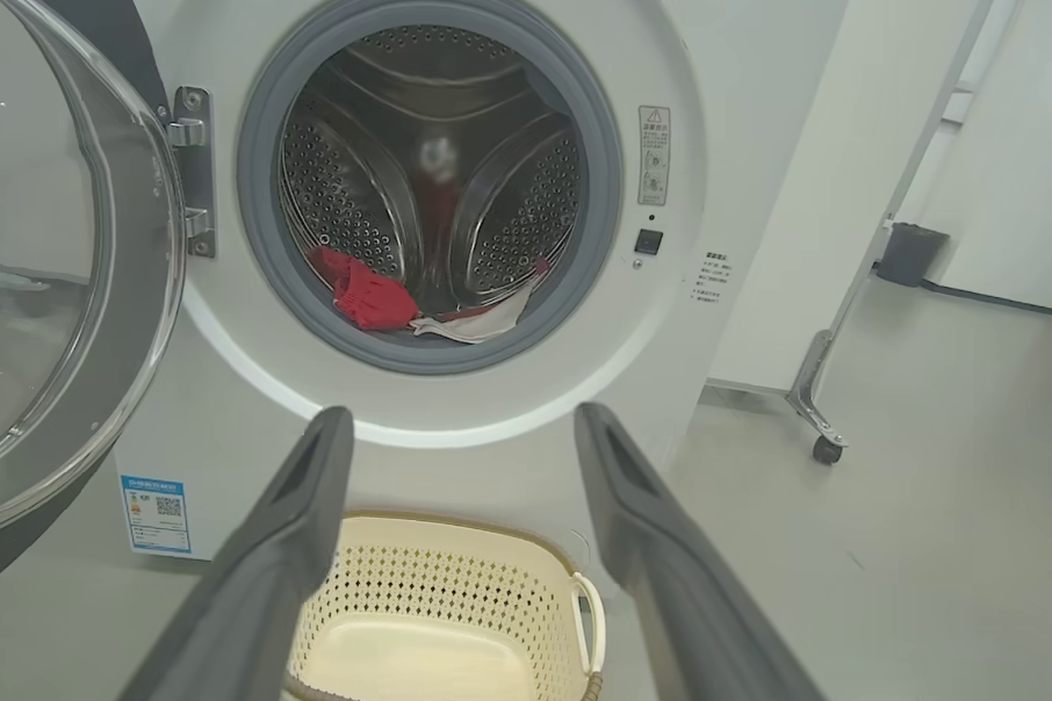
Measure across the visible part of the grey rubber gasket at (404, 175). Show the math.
Actual span: about 31.4 cm
Edges: (237, 175), (620, 175)
Span in pixels = 620 - 237 = 383 px
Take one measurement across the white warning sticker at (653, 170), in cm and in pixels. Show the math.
Actual span: about 7.6 cm
Edges: (653, 206), (655, 107)
Span in pixels = sqrt((655 - 653)^2 + (206 - 107)^2) = 99 px
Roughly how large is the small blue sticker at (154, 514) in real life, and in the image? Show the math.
Actual span: about 6.6 cm
Edges: (127, 517), (186, 511)
Span in pixels = sqrt((186 - 127)^2 + (517 - 511)^2) = 59 px
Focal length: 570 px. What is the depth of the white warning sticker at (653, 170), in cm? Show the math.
Depth = focal length * actual span / span in pixels = 570 * 7.6 / 99 = 43.8 cm
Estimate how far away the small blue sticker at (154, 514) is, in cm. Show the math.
Depth = focal length * actual span / span in pixels = 570 * 6.6 / 59 = 63.8 cm
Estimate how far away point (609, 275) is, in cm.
50.2
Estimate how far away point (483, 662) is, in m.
0.58
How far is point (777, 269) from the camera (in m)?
1.10
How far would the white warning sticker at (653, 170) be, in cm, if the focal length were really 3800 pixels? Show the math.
Depth = focal length * actual span / span in pixels = 3800 * 7.6 / 99 = 291.7 cm
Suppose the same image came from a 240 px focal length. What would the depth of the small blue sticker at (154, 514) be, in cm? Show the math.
Depth = focal length * actual span / span in pixels = 240 * 6.6 / 59 = 26.8 cm
